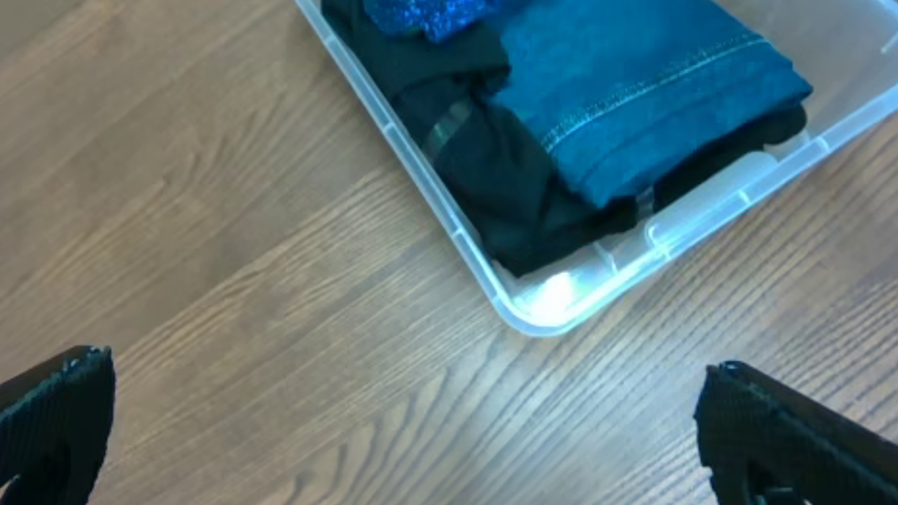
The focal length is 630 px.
Q1. The black garment at pixel (x=534, y=219), left or right of the fingertips, and how much?
a: left by 7.8 cm b: right by 7.8 cm
A1. b

Q2. Would you say the container at pixel (x=862, y=48) is less than 80 cm from the gripper's fingertips?
a: No b: Yes
A2. b

Q3. How far ahead along the tool axis is the black garment at pixel (x=534, y=219) from the TCP?
a: 26.8 cm b: 112.3 cm c: 229.8 cm d: 54.9 cm
A3. a

